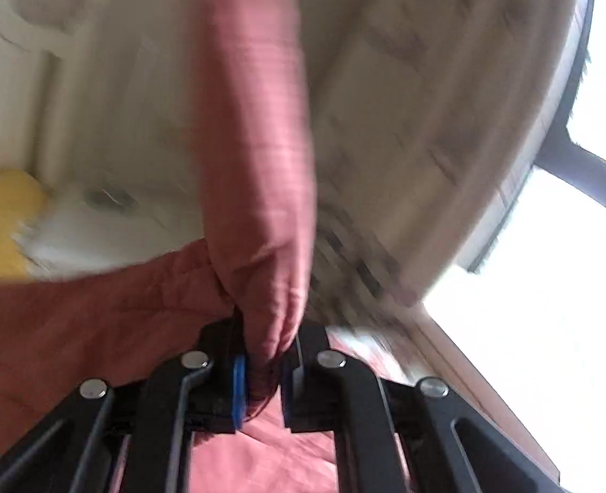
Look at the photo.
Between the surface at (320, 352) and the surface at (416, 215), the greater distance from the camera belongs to the surface at (416, 215).
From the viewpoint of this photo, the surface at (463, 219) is 555 mm away.
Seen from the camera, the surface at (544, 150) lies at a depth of 779 mm.
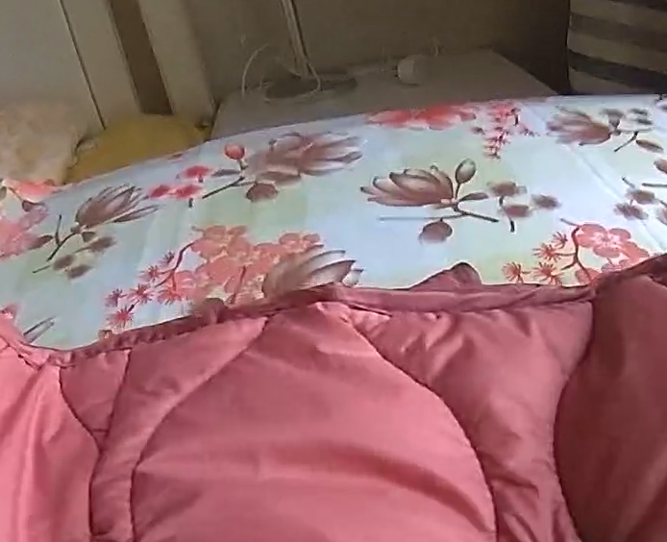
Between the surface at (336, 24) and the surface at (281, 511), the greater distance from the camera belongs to the surface at (336, 24).
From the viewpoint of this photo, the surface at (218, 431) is 122 mm away.
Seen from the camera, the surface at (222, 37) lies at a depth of 994 mm.
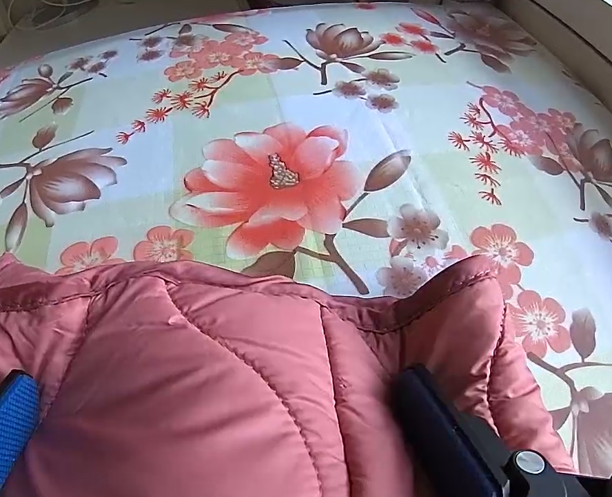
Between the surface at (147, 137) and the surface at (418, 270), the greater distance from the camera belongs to the surface at (147, 137).
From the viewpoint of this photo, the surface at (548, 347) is 143 mm away.
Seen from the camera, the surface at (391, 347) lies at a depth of 131 mm.
